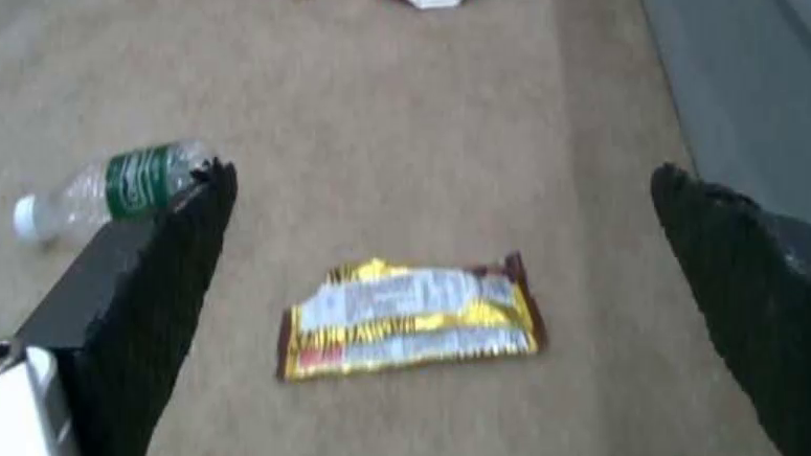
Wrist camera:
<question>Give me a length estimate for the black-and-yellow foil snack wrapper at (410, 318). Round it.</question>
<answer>about 20 centimeters</answer>
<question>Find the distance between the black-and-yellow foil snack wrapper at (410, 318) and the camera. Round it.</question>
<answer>about 41 centimeters</answer>
